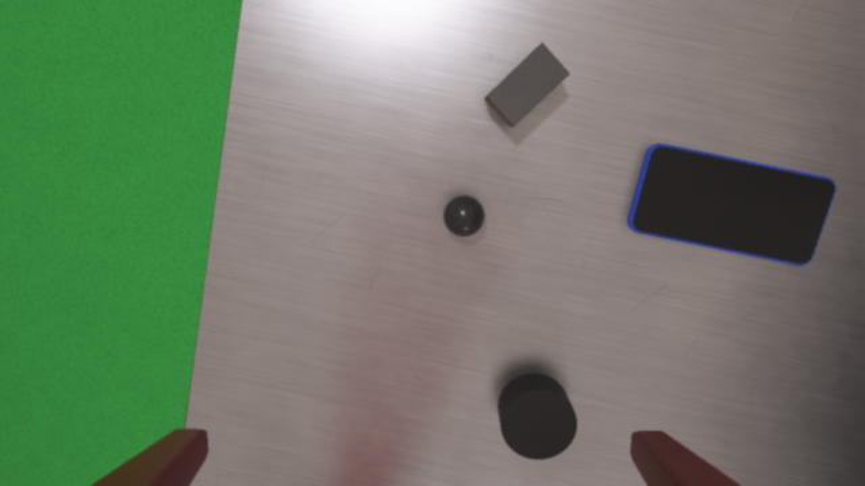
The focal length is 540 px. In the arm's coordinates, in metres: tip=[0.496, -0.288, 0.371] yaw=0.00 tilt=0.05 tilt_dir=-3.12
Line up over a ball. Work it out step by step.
Ball: at (464, 215)
Spot straight below the gripper: (445, 211)
Offset right in the image ≈ 0.013 m
Offset up in the image ≈ -0.001 m
Image right, in the arm's axes = (cos(yaw), sin(yaw)) = (cos(0.00), sin(0.00)) = (1.000, 0.000)
Image up, in the arm's axes = (-sin(yaw), cos(yaw)) = (0.000, 1.000)
Move = offset right × image right + offset up × image up = 0.013 × (1.000, 0.000) + (-0.001) × (0.000, 1.000) = (0.013, -0.001) m
New position = tip + move = (0.496, -0.288) + (0.013, -0.001) = (0.509, -0.289) m
Distance to move = √(0.013² + (-0.001)²) = 0.013 m
Lined up already (within 0.02 m)? 0.013 < 0.02, so yes
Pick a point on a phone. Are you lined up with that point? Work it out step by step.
Phone: at (730, 204)
Spot straight below the gripper: (445, 211)
Offset right in the image ≈ 0.210 m
Offset up in the image ≈ 0.008 m
Image right, in the arm's axes = (cos(yaw), sin(yaw)) = (cos(0.00), sin(0.00)) = (1.000, 0.000)
Image up, in the arm's axes = (-sin(yaw), cos(yaw)) = (0.000, 1.000)
Move = offset right × image right + offset up × image up = 0.210 × (1.000, 0.000) + 0.008 × (0.000, 1.000) = (0.210, 0.008) m
New position = tip + move = (0.496, -0.288) + (0.210, 0.008) = (0.706, -0.280) m
Distance to move = √(0.210² + 0.008²) = 0.210 m
Lined up (within 0.02 m)? 0.210 ≥ 0.02, so no
